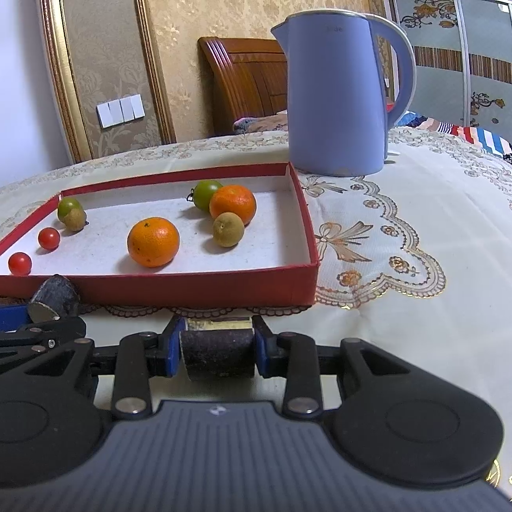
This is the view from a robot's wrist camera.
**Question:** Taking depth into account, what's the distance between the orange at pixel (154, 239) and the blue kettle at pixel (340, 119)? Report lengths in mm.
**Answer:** 278 millimetres

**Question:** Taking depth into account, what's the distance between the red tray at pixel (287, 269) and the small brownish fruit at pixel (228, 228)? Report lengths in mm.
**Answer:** 83 millimetres

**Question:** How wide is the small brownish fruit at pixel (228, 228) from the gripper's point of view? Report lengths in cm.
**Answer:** 2.6 centimetres

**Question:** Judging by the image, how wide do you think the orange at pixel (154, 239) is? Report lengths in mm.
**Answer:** 42 millimetres

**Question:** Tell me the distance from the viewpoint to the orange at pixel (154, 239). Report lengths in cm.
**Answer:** 22.2 centimetres

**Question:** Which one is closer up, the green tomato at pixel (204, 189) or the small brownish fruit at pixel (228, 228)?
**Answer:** The small brownish fruit

